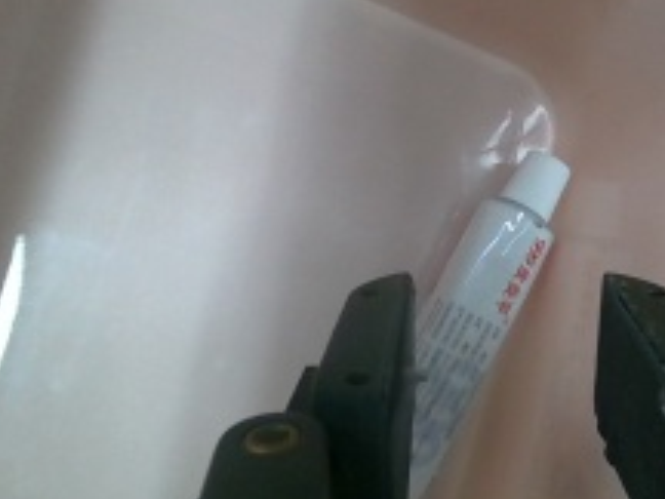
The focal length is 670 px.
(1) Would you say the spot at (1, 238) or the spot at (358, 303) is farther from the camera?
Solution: The spot at (1, 238)
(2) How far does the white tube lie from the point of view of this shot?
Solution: 7 in
